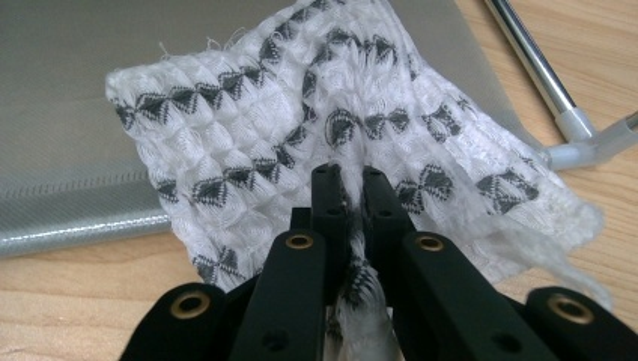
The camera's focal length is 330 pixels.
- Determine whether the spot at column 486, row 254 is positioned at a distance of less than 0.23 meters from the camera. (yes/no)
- Yes
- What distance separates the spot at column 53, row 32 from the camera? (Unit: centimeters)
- Roughly 16.3 centimeters.
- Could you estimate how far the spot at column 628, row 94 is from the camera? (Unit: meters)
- It's about 0.177 meters away.
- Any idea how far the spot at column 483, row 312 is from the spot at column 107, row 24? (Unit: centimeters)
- Somewhere around 20.5 centimeters.
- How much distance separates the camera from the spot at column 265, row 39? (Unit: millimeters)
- Its depth is about 141 millimeters.
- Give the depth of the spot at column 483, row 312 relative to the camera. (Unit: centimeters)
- Estimated at 5.3 centimeters.
